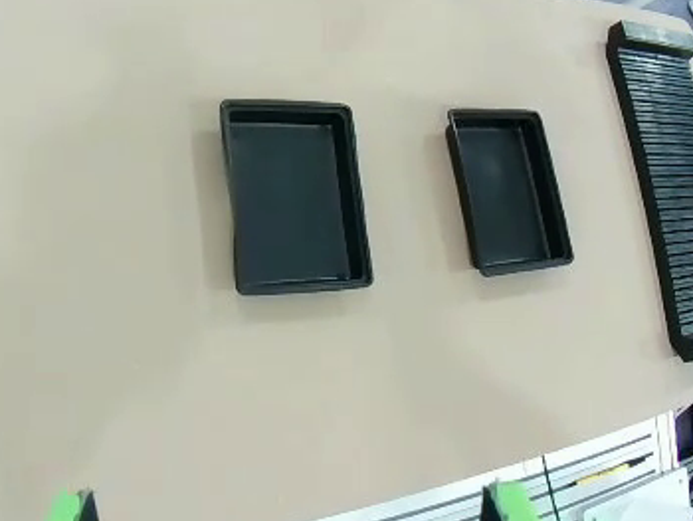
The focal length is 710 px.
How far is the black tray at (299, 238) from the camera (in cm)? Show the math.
Physical size ≈ 12.9 cm
Edges: (231, 200), (360, 188)
Size in the image = sqrt((360 - 231)^2 + (200 - 188)^2) = 130 px
Depth = focal length * physical size / size in the image = 710 * 12.9 / 130 = 70.5 cm
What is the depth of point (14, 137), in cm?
61.7
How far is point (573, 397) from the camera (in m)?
0.80
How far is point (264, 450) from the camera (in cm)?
65.9
